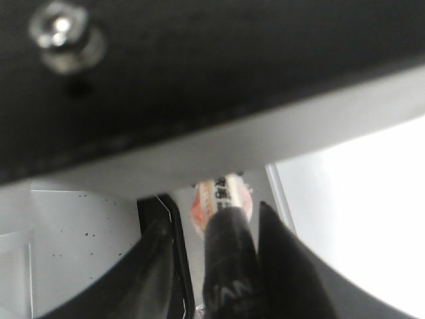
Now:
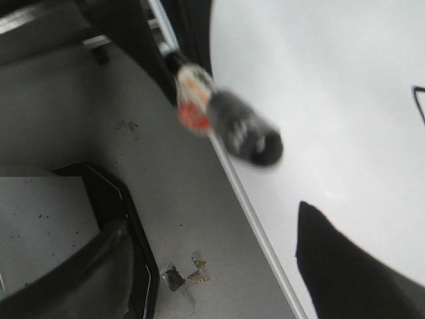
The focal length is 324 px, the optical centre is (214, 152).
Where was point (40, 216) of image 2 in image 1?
[86, 234]
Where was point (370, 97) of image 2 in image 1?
out of view
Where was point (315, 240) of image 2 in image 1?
on the gripper
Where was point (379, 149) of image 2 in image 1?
out of view
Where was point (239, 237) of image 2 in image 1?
hidden
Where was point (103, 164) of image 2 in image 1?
hidden
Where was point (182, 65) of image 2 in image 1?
moved
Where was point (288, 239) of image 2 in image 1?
out of view
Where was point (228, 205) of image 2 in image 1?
hidden
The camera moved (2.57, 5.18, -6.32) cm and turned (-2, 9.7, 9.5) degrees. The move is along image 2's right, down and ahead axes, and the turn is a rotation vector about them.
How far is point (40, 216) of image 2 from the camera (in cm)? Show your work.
Same point in image 1: (86, 234)
Lens distortion: small
Without the rotation = (86, 234) rotated by (2, -9.7, -9.5) degrees = (35, 254)
Parallax in y = 254 − 216 = 38 px
Pixels from centre = 254 − 152 = 102 px
Depth = (focal length × move down − pixels from centre × move ahead) / parallax = (324 × 5.18 − 102 × (-6.32)) / 38 = (1678.32 − (-644.64)) / 38 = 2322.96 / 38 = 61.1 cm
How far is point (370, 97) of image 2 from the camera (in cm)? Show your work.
Same point in image 1: out of view, so can't triangulate
Estimated depth ≈ 29.0 cm
